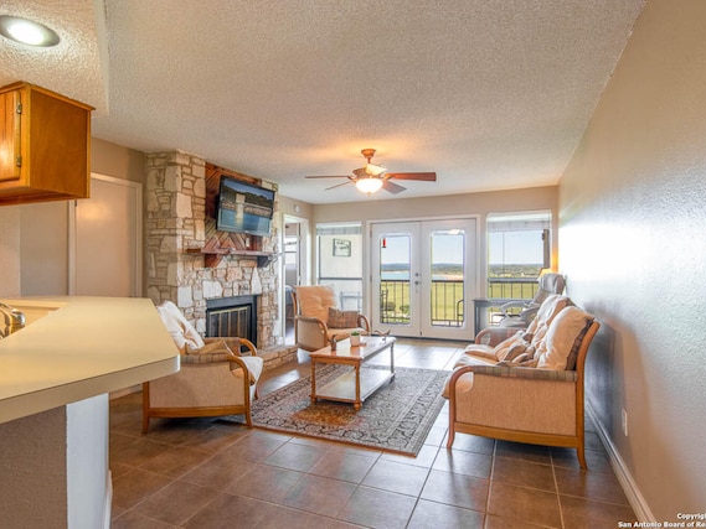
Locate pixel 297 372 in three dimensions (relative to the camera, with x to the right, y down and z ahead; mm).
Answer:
(-662, 1268, 4730)

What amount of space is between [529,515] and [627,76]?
2.39 metres

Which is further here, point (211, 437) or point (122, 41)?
point (211, 437)

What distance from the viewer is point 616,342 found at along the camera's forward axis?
2574 mm

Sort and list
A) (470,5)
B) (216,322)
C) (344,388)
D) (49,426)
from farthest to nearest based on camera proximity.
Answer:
(216,322) > (344,388) > (470,5) > (49,426)

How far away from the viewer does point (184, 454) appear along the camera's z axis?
2.64 metres

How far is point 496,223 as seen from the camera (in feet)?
21.8

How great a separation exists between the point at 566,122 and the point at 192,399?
12.3ft

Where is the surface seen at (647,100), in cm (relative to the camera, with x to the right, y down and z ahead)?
(138, -77, 197)

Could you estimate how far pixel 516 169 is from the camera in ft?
16.7

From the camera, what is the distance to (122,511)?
6.60ft

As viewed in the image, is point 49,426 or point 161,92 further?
point 161,92

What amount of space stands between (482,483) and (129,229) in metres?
3.88

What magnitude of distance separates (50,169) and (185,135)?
153 cm

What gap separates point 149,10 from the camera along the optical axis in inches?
74.4

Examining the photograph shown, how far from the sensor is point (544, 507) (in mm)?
2122

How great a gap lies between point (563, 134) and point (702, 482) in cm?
315

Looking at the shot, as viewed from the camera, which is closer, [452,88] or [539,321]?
[452,88]

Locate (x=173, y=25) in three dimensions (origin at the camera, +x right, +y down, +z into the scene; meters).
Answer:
(-0.91, -1.21, 2.01)

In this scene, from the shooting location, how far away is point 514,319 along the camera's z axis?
5.17 metres

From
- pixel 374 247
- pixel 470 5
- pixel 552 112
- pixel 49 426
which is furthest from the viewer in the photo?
pixel 374 247

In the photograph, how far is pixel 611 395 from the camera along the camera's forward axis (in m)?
2.69

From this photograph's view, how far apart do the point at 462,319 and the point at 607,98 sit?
4.46 metres
